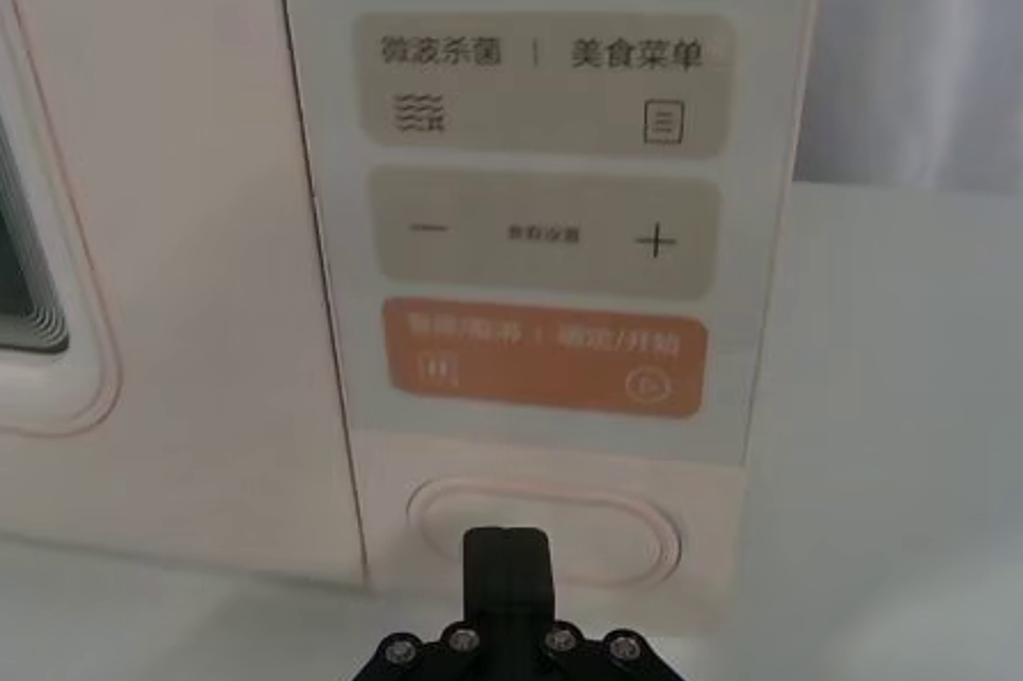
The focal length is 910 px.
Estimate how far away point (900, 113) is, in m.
0.46
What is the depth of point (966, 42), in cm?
43.4
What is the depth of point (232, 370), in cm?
18.6
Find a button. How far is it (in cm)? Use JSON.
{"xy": [615, 542], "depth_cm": 18.6}
